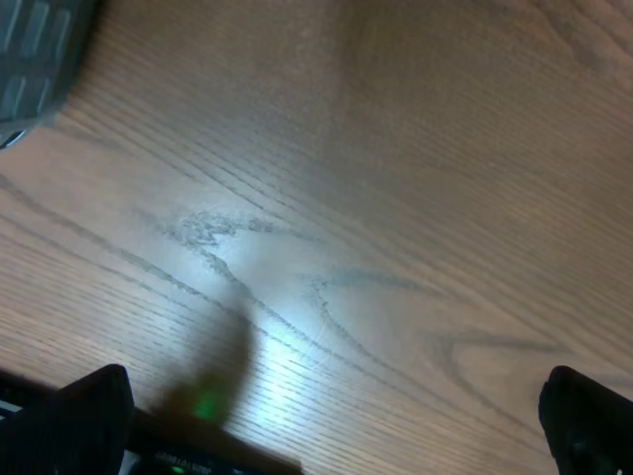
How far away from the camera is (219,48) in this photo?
0.900 feet

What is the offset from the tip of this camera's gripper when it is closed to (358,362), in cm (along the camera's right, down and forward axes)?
(3.0, 6.4, 24.2)

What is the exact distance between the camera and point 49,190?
30.2cm

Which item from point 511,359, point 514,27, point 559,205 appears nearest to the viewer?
point 514,27

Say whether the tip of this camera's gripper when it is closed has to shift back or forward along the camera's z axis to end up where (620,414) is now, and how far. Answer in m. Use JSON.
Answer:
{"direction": "back", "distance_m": 0.028}

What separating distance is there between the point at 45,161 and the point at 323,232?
196 millimetres

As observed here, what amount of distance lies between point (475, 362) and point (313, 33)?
0.270m

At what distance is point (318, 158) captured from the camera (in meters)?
0.293

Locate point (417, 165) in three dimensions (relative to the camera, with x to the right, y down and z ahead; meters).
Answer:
(0.070, -0.050, 0.293)

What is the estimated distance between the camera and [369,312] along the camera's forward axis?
32.4cm

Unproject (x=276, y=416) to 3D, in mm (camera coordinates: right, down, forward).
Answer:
(-33, 147, 352)

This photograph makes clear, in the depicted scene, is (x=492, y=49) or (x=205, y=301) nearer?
(x=492, y=49)

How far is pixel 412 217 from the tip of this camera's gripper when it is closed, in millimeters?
223

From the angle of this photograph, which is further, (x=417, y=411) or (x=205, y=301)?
(x=417, y=411)

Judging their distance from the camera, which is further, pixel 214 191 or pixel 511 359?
pixel 511 359

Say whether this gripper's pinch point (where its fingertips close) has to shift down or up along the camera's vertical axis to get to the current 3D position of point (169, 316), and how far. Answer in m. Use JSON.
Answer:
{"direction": "down", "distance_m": 0.025}

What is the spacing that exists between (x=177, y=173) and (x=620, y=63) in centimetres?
30.6

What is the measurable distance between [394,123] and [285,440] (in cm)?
26.8

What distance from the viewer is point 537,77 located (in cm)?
27.5

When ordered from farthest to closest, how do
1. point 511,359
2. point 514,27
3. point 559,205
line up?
point 511,359 > point 559,205 > point 514,27

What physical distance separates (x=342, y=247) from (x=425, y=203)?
0.219 feet

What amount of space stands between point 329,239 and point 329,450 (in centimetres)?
18.6

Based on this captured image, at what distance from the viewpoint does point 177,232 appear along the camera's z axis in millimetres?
309

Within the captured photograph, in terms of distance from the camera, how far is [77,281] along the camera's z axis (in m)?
0.321

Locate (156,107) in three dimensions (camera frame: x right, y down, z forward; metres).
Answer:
(-0.105, -0.086, 0.285)

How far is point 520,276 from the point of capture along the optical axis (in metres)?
0.315

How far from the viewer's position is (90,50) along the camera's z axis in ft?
0.907
